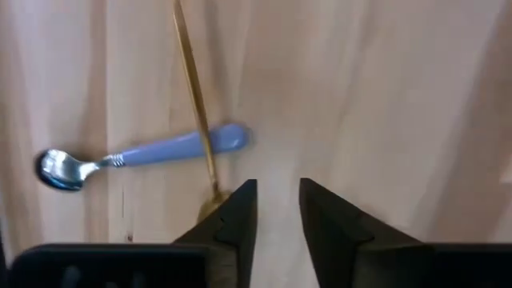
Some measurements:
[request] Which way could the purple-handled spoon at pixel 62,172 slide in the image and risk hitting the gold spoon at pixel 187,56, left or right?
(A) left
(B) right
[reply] B
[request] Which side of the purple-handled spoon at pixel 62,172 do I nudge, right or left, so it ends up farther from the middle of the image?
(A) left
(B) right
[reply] B
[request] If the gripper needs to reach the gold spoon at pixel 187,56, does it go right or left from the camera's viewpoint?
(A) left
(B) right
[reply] A
